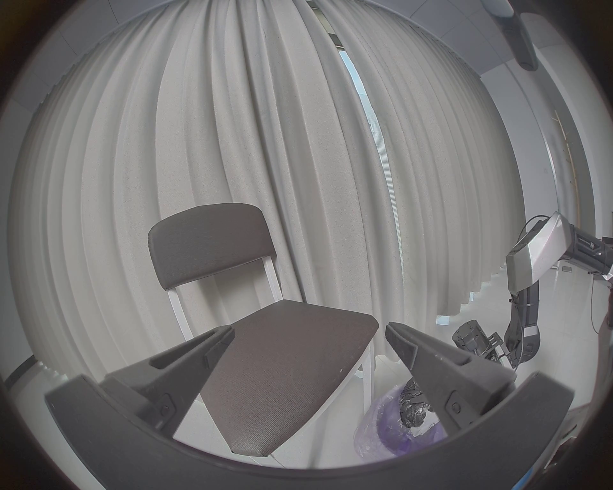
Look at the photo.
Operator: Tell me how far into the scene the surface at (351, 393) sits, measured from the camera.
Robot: Approx. 526 mm.
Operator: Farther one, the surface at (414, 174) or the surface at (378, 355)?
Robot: The surface at (378, 355).
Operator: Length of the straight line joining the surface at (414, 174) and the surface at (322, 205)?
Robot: Approx. 399 mm.
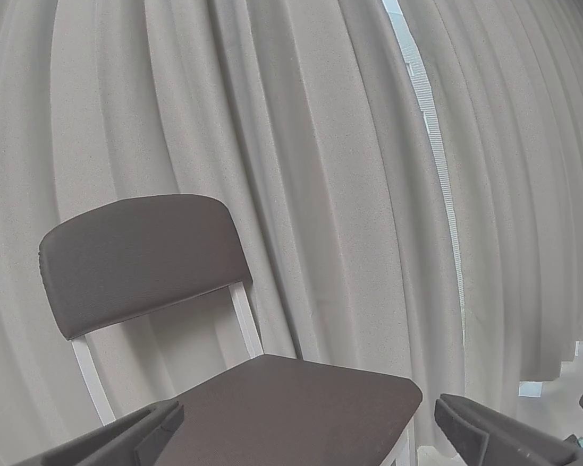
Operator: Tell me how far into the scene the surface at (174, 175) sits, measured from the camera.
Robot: Approx. 619 mm.
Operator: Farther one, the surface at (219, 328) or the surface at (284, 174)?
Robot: The surface at (219, 328).
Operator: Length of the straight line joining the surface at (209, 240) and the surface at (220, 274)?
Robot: Approx. 72 mm.
